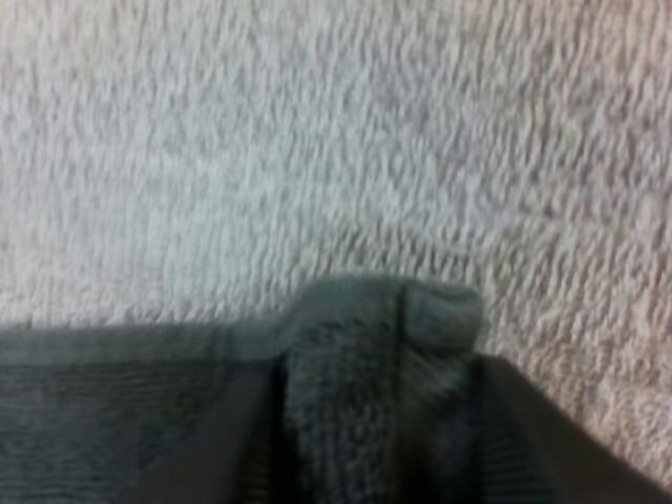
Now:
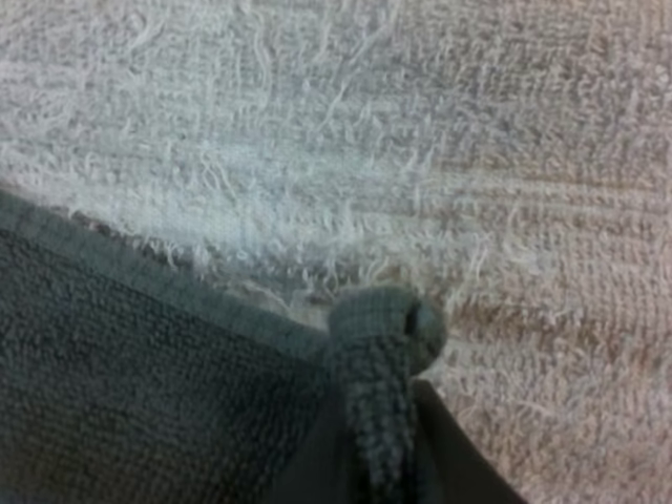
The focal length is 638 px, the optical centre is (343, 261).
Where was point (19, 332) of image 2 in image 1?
out of view
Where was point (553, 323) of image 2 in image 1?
out of view
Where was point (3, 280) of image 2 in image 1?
out of view
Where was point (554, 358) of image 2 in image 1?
out of view
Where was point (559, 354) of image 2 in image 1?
out of view
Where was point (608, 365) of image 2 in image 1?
out of view
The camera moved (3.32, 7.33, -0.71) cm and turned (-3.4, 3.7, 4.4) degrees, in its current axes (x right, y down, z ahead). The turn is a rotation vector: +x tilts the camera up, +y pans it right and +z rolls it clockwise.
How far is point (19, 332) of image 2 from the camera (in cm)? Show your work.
Match in image 1: out of view, so can't triangulate
Depth by eye ≈ 14.4 cm
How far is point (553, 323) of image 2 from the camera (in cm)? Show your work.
Match in image 1: out of view, so can't triangulate
Depth by eye ≈ 14.5 cm
